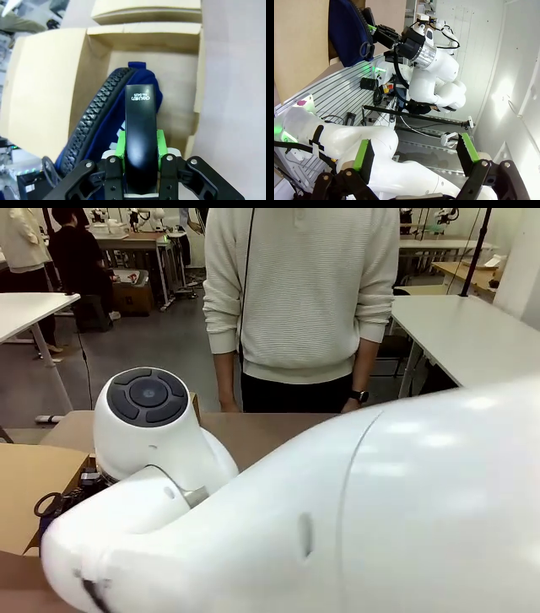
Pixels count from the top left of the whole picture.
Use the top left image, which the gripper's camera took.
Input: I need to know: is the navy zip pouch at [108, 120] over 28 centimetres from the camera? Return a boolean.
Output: False
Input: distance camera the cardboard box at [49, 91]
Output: 23.4 centimetres.
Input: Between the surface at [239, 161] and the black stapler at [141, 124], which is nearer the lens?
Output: The black stapler at [141, 124].
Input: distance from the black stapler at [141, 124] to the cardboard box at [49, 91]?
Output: 18.9 centimetres.
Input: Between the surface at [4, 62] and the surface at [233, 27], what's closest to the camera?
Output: The surface at [233, 27].
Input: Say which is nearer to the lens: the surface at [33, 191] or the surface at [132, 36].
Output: The surface at [132, 36].
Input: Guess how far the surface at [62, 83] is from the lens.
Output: 23.2 centimetres.
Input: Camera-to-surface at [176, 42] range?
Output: 20.5 centimetres.
